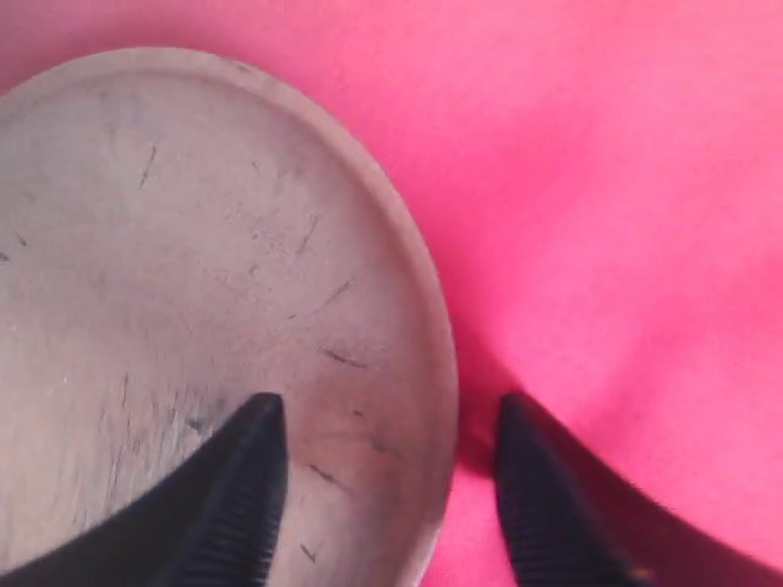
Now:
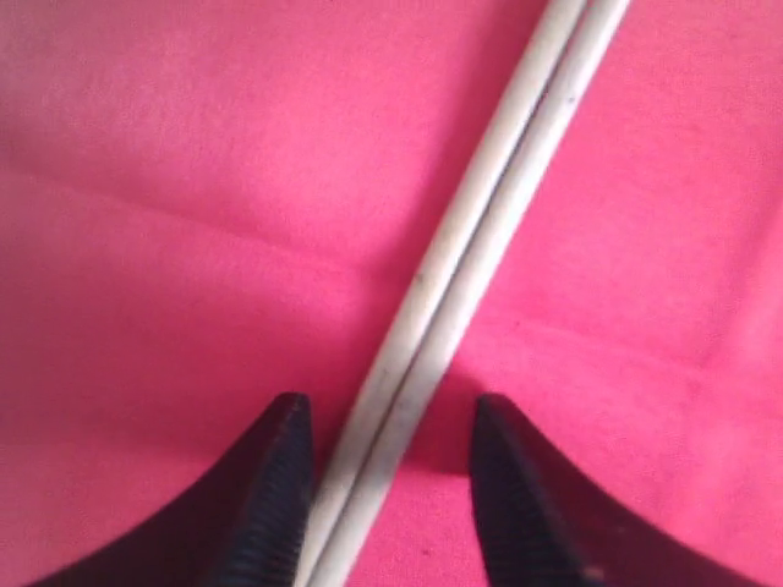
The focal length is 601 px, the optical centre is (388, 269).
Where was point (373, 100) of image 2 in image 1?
out of view
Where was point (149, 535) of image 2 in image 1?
on the gripper
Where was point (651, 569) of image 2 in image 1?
on the gripper
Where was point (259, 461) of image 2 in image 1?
on the gripper
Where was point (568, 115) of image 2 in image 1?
out of view
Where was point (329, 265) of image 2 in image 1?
out of view
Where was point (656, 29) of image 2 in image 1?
out of view
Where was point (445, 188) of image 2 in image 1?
out of view
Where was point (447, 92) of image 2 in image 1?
out of view
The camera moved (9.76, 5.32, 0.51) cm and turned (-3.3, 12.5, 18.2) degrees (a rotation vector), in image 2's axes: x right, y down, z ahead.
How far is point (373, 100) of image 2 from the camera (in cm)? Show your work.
In image 1: out of view, so can't triangulate
Depth ≈ 11.9 cm
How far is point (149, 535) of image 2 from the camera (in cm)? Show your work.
In image 1: it moves with the camera, so can't triangulate
Depth ≈ 7.0 cm
